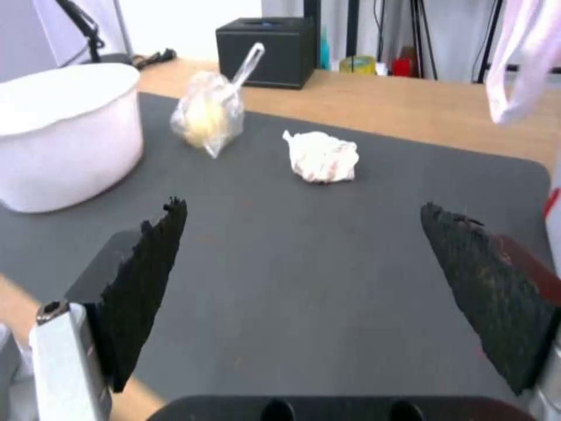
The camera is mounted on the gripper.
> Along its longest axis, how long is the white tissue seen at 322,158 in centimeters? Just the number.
8.9
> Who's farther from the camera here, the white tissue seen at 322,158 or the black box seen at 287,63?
black box
